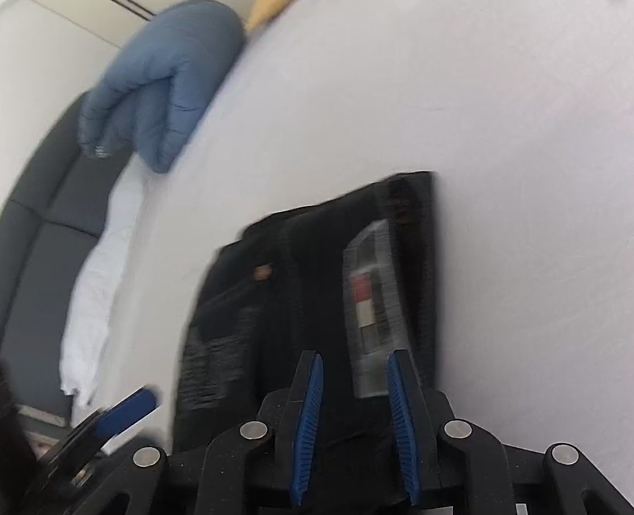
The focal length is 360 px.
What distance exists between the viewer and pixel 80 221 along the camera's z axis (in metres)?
1.886

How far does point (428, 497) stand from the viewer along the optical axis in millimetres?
61

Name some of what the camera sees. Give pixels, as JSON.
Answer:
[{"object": "dark grey sofa", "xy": [25, 256]}]

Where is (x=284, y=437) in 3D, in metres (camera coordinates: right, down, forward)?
(-0.009, 0.042, 0.078)

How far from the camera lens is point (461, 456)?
0.212 feet

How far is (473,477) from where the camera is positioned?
2.24 inches

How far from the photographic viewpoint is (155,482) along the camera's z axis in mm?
61

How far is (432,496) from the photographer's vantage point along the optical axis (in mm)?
61

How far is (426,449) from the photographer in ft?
0.233

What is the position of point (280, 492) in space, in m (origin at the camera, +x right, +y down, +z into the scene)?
(-0.009, 0.048, 0.063)

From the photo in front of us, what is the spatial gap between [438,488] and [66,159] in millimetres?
2407

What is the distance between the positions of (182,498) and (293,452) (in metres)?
0.029

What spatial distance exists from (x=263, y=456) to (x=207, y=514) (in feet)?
0.073

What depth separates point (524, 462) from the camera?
6.5 centimetres

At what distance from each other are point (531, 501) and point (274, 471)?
0.060 meters
